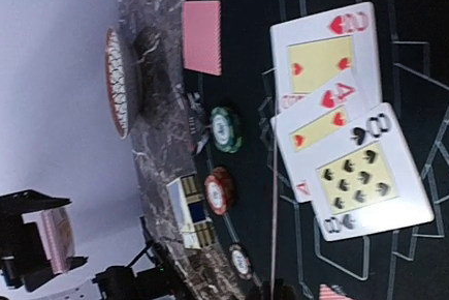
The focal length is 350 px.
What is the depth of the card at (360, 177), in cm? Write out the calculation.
True size ≈ 6.3 cm
Opposite edges: (341, 128), (381, 231)
Size in pixels = √((381 − 341)² + (231 − 128)²) = 110 px
Distance from the camera = focal length × true size / size in pixels = 350 × 6.3 / 110 = 20.0 cm
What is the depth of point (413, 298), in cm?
16.8
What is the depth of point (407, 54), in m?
0.154
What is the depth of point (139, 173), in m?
0.714
